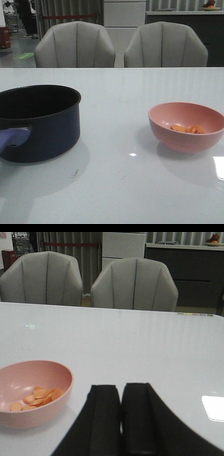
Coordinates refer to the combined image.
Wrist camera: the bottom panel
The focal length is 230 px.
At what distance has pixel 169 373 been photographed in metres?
0.498

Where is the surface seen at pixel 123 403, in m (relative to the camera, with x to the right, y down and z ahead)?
(0.005, 0.026, 0.103)

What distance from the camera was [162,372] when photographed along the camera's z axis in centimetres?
49.7

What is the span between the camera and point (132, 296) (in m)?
1.320

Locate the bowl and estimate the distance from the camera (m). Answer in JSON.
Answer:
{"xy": [4, 414], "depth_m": 0.293}

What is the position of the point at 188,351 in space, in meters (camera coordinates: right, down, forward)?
(0.198, 0.019, 0.597)

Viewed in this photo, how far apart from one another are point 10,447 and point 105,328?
46.2 cm

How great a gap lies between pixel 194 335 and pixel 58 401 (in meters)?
0.499

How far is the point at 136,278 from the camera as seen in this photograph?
1.301 meters

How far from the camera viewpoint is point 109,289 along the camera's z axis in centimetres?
127.6

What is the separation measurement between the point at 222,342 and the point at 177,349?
15.3 centimetres

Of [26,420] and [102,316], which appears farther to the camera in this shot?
[102,316]

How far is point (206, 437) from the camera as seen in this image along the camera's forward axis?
34.2 centimetres

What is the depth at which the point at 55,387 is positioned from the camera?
1.318 feet

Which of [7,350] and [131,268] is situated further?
[131,268]

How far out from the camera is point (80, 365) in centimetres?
51.1

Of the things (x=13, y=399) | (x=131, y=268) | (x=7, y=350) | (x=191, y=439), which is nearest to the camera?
(x=191, y=439)

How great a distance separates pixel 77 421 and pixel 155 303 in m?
1.234
